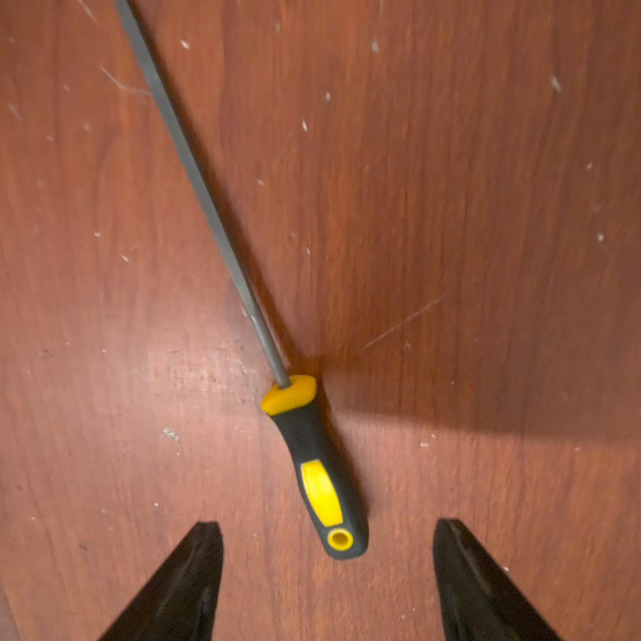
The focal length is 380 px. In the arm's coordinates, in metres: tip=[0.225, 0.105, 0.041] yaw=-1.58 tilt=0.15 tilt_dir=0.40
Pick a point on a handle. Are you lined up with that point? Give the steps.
Handle: pixel (316, 460)
Going straight down, the gripper lands at: (341, 483)
Gap right in the picture ~ -0.007 m
Gap up in the picture ~ 0.007 m
Picture right, in the arm's axes = (cos(yaw), sin(yaw)) = (cos(-1.58), sin(-1.58)) = (-0.009, -1.000)
Picture up, in the arm's axes = (-sin(yaw), cos(yaw)) = (1.000, -0.009)
Move = gap right * picture right + gap up * picture up = -0.007 * (-0.009, -1.000) + 0.007 * (1.000, -0.009) = (0.007, 0.007) m
Target = tip + move = (0.225, 0.105) + (0.007, 0.007) = (0.232, 0.112) m
Length of the move = sqrt(0.007**2 + 0.007**2) = 0.010 m
Lined up (within 0.02 m)? 0.010 < 0.02, so yes
